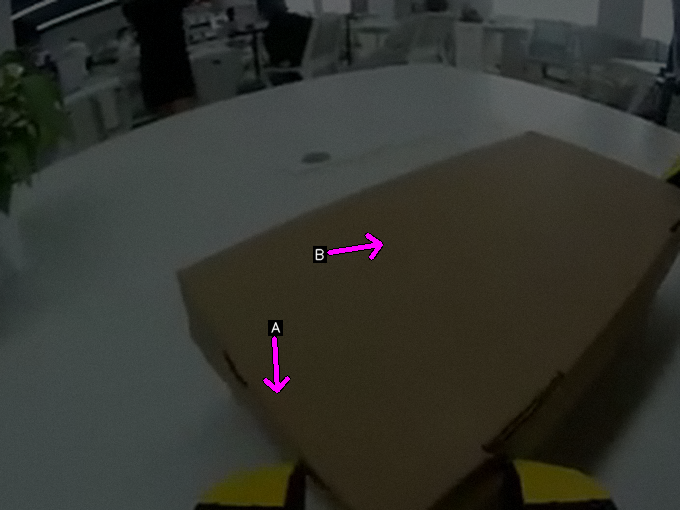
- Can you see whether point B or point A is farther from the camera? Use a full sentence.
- Ranking point B and point A by depth, the farther comes out as point B.
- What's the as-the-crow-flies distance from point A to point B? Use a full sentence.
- Taking depth into account, point A and point B are 8.1 centimetres apart.
